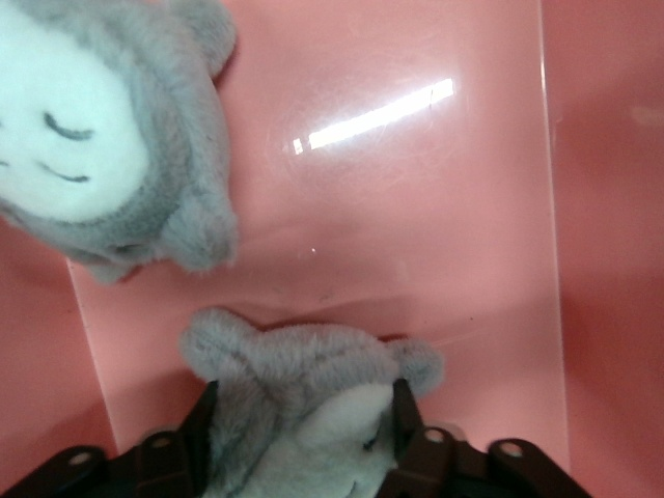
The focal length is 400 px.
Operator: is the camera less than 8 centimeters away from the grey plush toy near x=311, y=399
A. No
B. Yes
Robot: A
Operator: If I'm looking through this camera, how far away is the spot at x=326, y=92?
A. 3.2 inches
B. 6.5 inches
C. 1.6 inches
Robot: B
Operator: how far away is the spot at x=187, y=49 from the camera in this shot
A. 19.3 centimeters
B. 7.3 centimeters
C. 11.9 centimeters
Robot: C
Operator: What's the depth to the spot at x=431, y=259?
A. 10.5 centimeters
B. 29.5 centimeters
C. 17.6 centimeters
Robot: C
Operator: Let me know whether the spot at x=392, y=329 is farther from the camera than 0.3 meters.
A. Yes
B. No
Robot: B
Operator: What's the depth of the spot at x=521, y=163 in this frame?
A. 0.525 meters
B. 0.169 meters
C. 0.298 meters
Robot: B
